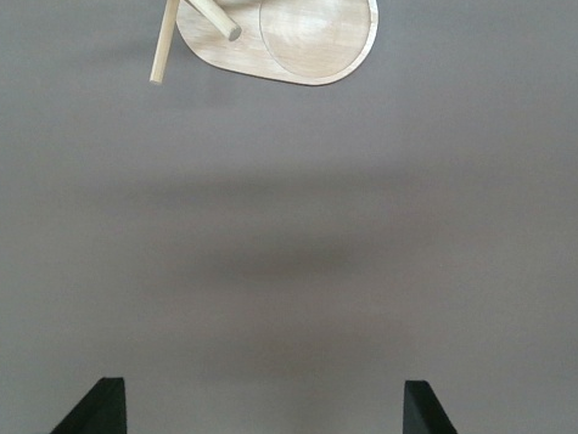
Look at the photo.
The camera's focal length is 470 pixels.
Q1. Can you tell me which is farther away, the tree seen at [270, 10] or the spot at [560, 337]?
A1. the spot at [560, 337]

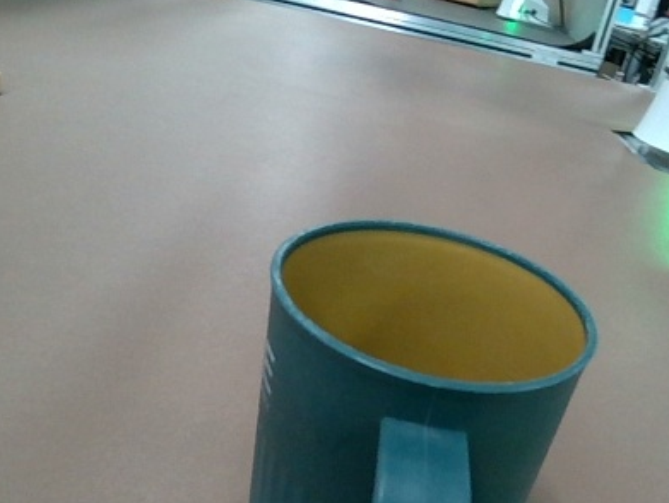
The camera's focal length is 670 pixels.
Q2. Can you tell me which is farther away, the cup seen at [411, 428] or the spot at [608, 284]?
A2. the spot at [608, 284]

